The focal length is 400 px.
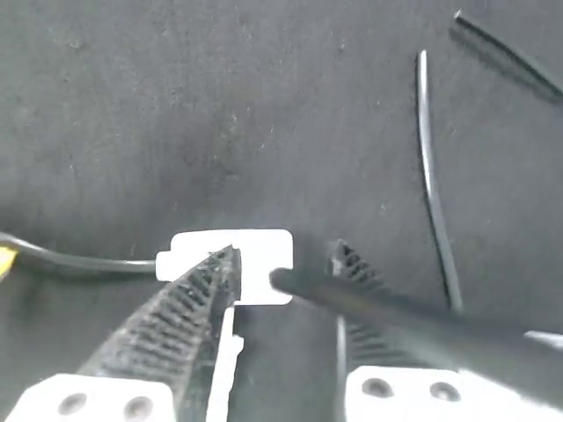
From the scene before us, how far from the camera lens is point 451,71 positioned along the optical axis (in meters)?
0.185

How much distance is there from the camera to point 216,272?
0.390 feet

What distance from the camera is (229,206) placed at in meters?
0.180

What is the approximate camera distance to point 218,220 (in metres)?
0.180

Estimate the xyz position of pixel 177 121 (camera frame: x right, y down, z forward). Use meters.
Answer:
(-0.045, -0.038, 0.181)

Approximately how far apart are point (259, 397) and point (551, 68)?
0.202 meters

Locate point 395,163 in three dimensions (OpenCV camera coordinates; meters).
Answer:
(0.054, -0.019, 0.182)

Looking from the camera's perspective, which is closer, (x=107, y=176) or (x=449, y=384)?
(x=449, y=384)

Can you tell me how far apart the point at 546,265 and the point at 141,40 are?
0.211m

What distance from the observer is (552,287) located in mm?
182

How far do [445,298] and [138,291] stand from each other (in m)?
0.137

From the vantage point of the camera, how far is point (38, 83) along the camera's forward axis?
0.180 meters

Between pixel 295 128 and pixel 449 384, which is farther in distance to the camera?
pixel 295 128

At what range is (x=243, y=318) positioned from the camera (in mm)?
178

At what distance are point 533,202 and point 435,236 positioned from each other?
4.8 centimetres

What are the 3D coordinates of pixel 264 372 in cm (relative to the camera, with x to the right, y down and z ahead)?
(-0.5, 7.4, 17.7)

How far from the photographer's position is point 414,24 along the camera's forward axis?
186mm

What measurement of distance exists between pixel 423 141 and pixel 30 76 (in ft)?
0.591

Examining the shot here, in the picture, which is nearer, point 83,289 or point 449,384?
point 449,384

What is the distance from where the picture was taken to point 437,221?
181 mm

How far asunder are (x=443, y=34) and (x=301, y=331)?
150 mm
